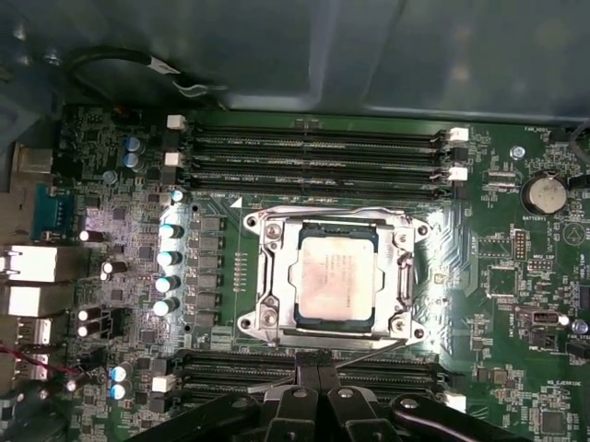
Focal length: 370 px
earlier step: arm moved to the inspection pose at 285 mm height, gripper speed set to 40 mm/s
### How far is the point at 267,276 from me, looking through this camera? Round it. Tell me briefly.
Approximately 20 cm.

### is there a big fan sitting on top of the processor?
no, its top is uncovered

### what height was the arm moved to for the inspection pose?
it was moved to a height of 285 mm.

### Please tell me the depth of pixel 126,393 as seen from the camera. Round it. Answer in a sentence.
It's 19 cm away.

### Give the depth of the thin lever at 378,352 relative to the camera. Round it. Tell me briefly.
About 20 cm from the camera.

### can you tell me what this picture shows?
a top-down view of a computer motherboard with a processor in its socket, memory slots above and below it, and a dark gripper reaching in from the bottom edge.

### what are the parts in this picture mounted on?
a green circuit board

